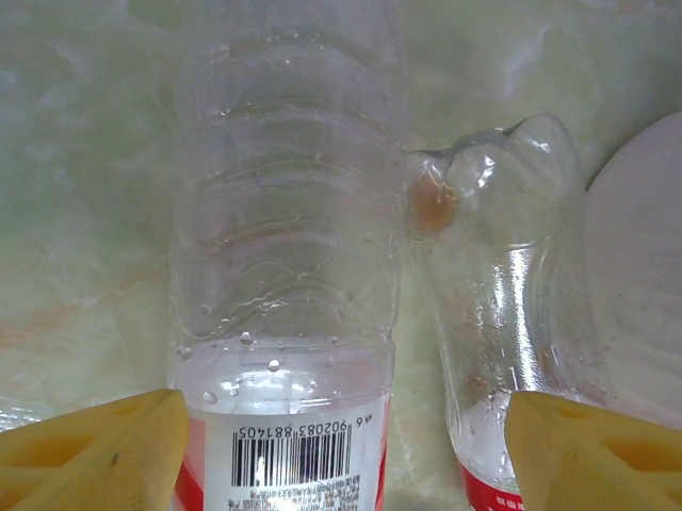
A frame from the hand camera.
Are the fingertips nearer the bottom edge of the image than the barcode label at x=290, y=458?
No.

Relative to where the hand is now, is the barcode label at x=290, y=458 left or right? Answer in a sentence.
The side of the gripper that the barcode label at x=290, y=458 is on is the left.

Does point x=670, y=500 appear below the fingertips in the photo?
Yes.

